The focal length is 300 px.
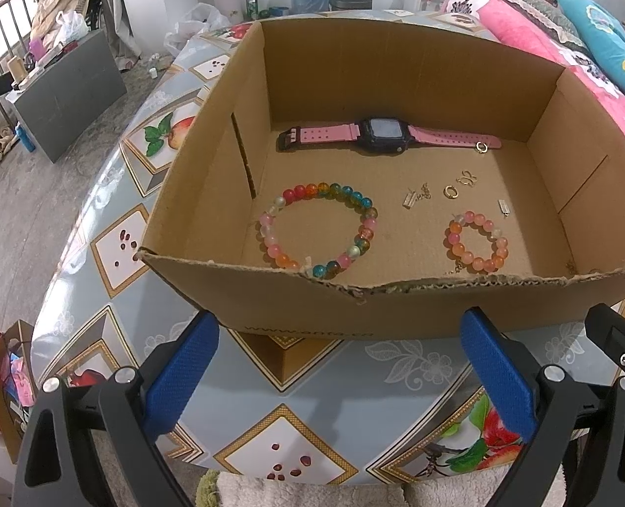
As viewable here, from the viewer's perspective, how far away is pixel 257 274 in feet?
0.310

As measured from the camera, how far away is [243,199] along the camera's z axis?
0.217 meters

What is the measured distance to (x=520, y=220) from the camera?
22.9 cm

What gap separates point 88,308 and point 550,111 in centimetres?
48.5

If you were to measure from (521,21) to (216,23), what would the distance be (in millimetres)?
1577

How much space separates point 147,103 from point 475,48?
39.7cm

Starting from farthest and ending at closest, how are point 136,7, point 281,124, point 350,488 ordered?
point 136,7, point 281,124, point 350,488

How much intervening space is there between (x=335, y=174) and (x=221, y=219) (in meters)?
0.120

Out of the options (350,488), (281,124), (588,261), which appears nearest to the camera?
(350,488)

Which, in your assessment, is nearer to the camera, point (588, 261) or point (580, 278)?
point (580, 278)

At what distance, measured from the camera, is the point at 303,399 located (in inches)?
6.97

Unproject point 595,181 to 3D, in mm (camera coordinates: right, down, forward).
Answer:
(241, -56, 169)

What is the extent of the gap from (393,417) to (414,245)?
0.417ft

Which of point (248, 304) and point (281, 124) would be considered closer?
point (248, 304)

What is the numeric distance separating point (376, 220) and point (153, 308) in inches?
7.27

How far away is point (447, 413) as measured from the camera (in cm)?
16.5

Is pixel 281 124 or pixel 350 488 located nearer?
pixel 350 488

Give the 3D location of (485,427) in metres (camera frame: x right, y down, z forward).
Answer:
(0.113, 0.122, 0.157)

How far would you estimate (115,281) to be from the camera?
217 millimetres

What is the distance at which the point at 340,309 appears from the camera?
0.120m

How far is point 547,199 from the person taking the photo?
23.8 centimetres

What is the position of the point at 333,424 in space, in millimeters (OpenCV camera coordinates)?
(11, 108, 169)

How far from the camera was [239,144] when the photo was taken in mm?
195
